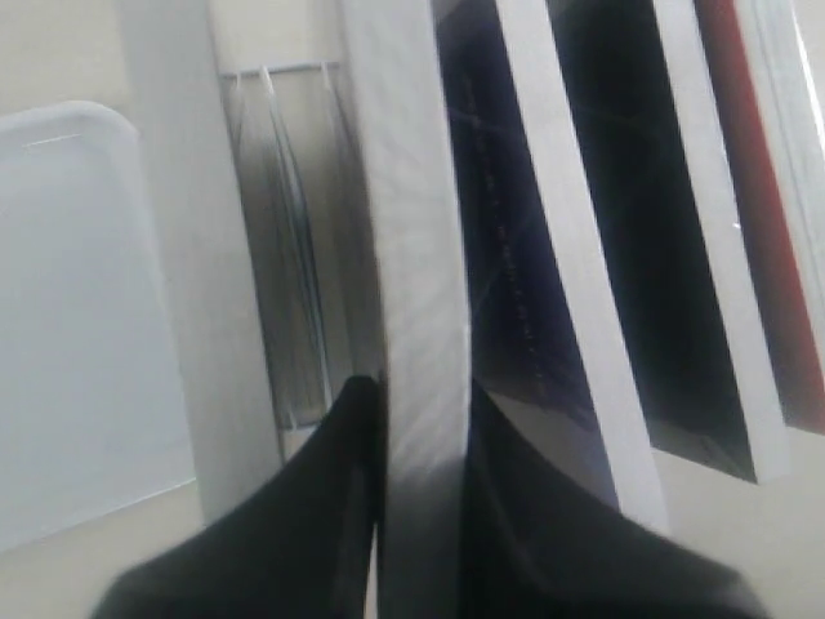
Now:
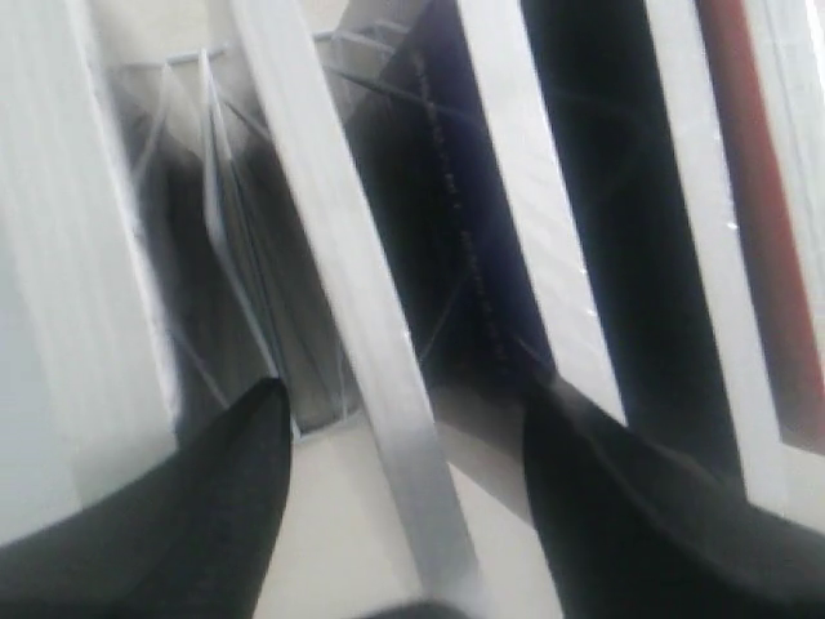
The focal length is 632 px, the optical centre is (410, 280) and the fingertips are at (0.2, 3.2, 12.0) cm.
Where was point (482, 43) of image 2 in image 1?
[522, 70]
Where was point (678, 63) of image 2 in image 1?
[688, 87]
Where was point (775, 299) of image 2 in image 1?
[776, 294]
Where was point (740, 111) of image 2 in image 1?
[742, 131]
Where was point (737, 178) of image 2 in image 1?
[741, 187]
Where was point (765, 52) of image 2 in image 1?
[762, 83]
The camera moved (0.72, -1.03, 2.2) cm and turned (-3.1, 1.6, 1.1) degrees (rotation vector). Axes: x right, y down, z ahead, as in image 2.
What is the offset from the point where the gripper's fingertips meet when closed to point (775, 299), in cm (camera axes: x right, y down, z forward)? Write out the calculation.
Same point in image 1: (776, 294)
Lens distortion: small
Without the rotation = (776, 294) rotated by (3.1, -1.6, -1.1) degrees = (753, 253)
Shift in y = 253 - 299 = -46 px
Pixels from centre = 253 - 280 = -27 px
Depth = (focal length * move down - pixels from centre * move ahead) / shift = (632 * (-1.03) - (-27) * 2.2) / (-46) = (-650.96 - (-59.4)) / (-46) = -591.56 / (-46) = 12.9 cm
Right of the camera = (x - centre x) * depth / focal length = (775 - 410) * 12.9 / 632 = 7.5 cm
Down from the camera = (y - centre y) * depth / focal length = (299 - 280) * 12.9 / 632 = 0.4 cm
Offset = (right, down, depth) - fingertips = (7.5, 0.4, 12.9) - (0.2, 3.2, 12.0) = (7.3, -2.8, 0.9) cm
Between the fingers? no
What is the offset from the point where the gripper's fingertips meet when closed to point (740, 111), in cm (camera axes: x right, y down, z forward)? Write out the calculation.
Same point in image 1: (742, 131)
Lens distortion: small
Without the rotation = (742, 131) rotated by (3.1, -1.6, -1.1) degrees = (721, 91)
Shift in y = 91 - 111 = -20 px
Pixels from centre = 91 - 280 = -189 px
Depth = (focal length * move down - pixels from centre * move ahead) / shift = (632 * (-1.03) - (-189) * 2.2) / (-20) = (-650.96 - (-415.8)) / (-20) = -235.16 / (-20) = 11.8 cm
Right of the camera = (x - centre x) * depth / focal length = (740 - 410) * 11.8 / 632 = 6.2 cm
Down from the camera = (y - centre y) * depth / focal length = (111 - 280) * 11.8 / 632 = -3.2 cm
Offset = (right, down, depth) - fingertips = (6.2, -3.2, 11.8) - (0.2, 3.2, 12.0) = (6.0, -6.4, -0.2) cm
Between the fingers? no
